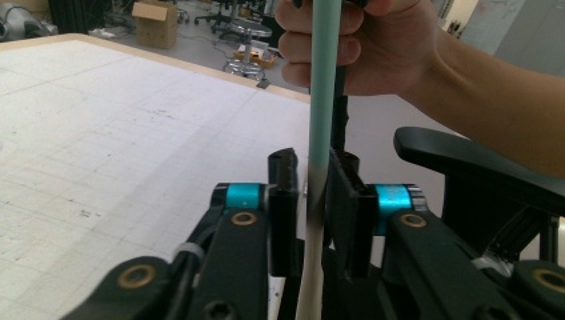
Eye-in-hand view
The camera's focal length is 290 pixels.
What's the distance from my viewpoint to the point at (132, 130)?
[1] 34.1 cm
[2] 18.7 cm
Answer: 1
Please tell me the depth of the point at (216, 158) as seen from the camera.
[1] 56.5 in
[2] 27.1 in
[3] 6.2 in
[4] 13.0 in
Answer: 4
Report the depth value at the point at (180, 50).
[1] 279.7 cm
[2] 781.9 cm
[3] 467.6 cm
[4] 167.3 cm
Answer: 1
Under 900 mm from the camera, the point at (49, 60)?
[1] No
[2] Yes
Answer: 2
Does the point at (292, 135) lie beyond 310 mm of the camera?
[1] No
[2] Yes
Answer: 2
